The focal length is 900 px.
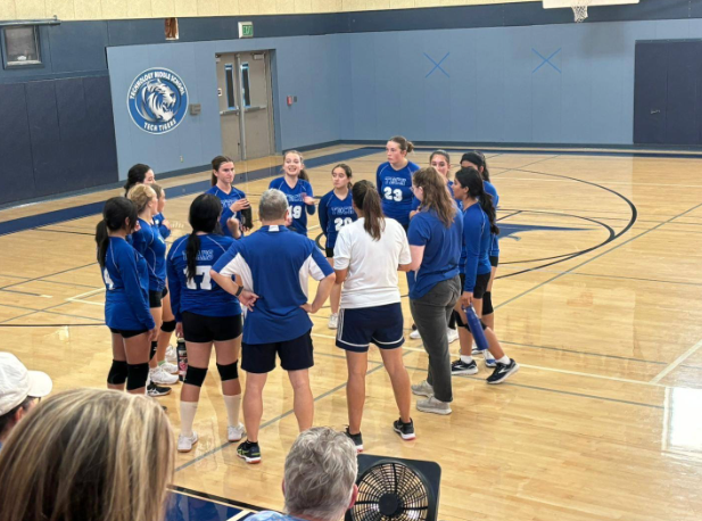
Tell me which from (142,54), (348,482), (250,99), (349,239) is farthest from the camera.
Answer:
(250,99)

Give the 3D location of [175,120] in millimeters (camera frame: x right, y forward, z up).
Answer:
(-3869, 19794, 3103)

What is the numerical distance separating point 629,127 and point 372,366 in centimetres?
1521

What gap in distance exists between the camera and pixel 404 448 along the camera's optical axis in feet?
20.0

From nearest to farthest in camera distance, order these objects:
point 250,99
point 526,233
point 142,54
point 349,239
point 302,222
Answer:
point 349,239, point 302,222, point 526,233, point 142,54, point 250,99

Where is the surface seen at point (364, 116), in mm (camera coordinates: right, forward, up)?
(374, 24573, 3941)

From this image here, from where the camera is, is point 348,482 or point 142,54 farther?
point 142,54

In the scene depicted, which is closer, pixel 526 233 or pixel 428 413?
pixel 428 413

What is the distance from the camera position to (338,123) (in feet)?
81.5

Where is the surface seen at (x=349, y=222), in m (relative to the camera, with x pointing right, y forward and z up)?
(-0.01, 8.23, 0.35)

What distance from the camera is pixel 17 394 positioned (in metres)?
2.62

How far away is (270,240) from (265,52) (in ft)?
57.3

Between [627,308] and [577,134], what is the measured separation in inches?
528

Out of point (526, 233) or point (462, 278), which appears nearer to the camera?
point (462, 278)

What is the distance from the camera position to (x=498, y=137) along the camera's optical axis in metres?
22.8

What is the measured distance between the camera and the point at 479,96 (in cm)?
2273

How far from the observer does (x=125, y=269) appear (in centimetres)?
590

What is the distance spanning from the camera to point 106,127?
1818 centimetres

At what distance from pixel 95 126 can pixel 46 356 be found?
414 inches

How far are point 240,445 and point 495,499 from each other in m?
1.78

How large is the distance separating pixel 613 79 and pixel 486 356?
1519 cm

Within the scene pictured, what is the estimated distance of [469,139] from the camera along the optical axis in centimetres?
2325

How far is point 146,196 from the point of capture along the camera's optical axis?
674 cm
